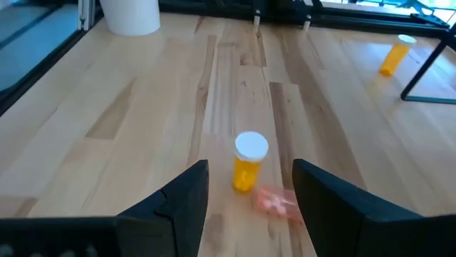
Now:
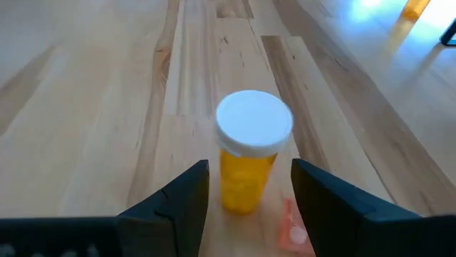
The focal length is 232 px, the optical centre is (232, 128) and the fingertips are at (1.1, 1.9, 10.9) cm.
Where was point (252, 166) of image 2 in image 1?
[248, 166]
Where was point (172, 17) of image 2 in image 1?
[209, 62]
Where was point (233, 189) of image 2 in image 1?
[239, 178]
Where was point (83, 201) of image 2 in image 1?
[158, 180]
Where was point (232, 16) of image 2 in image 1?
[251, 64]
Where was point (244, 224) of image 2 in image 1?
[243, 197]
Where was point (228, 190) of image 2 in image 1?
[236, 178]
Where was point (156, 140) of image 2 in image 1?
[198, 149]
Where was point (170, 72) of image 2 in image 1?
[207, 105]
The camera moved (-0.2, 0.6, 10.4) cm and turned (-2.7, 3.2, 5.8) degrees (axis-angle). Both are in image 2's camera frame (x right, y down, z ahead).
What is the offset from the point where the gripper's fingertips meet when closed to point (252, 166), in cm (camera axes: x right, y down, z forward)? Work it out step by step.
Same point in image 1: (248, 166)
Lens distortion: small, but the point shifts too little to triangulate reliably
Depth by eye: about 8.3 cm
Right of the camera = (x - centre x) * depth / focal length = (252 - 232) * 8.3 / 232 = 0.7 cm
Down from the camera = (y - centre y) * depth / focal length = (166 - 128) * 8.3 / 232 = 1.4 cm
Offset = (right, down, depth) - fingertips = (0.7, 1.4, 8.3) - (1.1, 1.9, 10.9) = (-0.4, -0.5, -2.6) cm
Is that point where the fingertips would close? maybe
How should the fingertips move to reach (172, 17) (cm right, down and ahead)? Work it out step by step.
Same point in image 1: (209, 62)
Lens distortion: small
Without the rotation = (209, 62) rotated by (2.7, -3.2, -5.8) degrees = (188, 53)
Shift in y = 53 - 17 = 36 px
Pixels from centre = 53 - 128 = -75 px
Depth = (focal length * move down - pixels from centre * move ahead) / shift = (232 * 0.6 - (-75) * 10.4) / 36 = (139.2 - (-780)) / 36 = 919.2 / 36 = 25.5 cm
Right of the camera = (x - centre x) * depth / focal length = (172 - 232) * 25.5 / 232 = -6.6 cm
Down from the camera = (y - centre y) * depth / focal length = (17 - 128) * 25.5 / 232 = -12.2 cm
Offset = (right, down, depth) - fingertips = (-6.6, -12.2, 25.5) - (1.1, 1.9, 10.9) = (-7.7, -14.1, 14.6) cm
Is that point where the fingertips would close? no
